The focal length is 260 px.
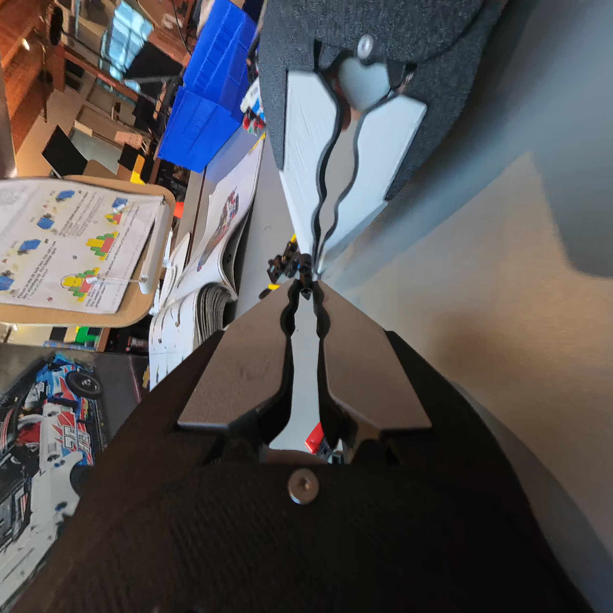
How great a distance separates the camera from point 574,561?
8.1 centimetres

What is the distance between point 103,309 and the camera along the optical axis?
428 millimetres

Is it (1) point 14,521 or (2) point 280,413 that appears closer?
(2) point 280,413

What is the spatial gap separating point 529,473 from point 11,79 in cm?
865.3

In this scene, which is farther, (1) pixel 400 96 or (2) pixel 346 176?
(2) pixel 346 176

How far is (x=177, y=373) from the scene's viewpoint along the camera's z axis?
0.258 ft

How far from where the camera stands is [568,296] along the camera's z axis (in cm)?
9.7

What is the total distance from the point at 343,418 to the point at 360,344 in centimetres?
2.8

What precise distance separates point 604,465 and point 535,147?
128 mm

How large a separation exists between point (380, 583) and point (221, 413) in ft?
0.151

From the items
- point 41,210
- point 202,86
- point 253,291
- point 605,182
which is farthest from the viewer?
point 202,86

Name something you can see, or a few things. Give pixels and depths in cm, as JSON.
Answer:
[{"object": "picture sheet", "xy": [66, 248], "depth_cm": 46.3}]

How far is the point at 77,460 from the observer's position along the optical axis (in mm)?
397

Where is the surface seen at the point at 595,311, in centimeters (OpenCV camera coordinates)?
(10.2, 0.2, 9.1)

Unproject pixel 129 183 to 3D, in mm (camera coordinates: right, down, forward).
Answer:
(-387, -268, 562)

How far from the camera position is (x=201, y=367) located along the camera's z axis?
80 millimetres

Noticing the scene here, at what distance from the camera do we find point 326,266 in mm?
174

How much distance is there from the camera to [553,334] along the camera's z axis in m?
0.097
